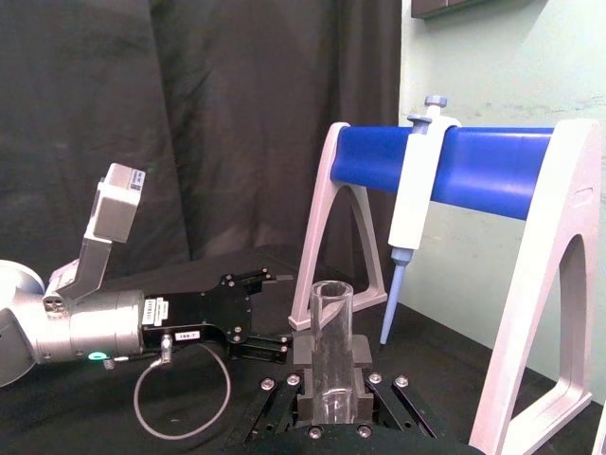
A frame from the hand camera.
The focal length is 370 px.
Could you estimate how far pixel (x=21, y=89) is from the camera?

57.1 centimetres

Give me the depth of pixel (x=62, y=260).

67.5 centimetres

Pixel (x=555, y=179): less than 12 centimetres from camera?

no

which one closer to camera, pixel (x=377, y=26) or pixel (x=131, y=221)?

pixel (x=131, y=221)

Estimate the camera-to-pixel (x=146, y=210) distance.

71.5 centimetres

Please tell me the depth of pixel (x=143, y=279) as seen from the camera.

71.7 centimetres

